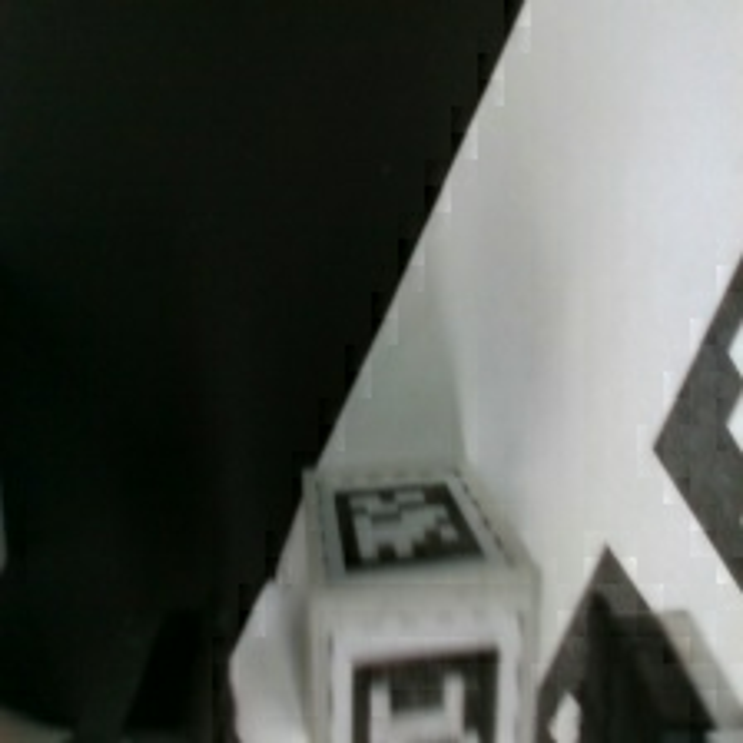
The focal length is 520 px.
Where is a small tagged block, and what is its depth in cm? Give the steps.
Location: (422, 608)
Endpoints: (310, 605), (532, 605)
Size in pixels = 532 - 310 = 222 px
Real size ~ 2.9 cm
Depth = focal length * real size / size in pixels = 520 * 2.9 / 222 = 6.8 cm
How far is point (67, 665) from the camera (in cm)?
9.0
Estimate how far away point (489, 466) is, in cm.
9.9
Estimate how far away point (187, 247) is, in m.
0.086
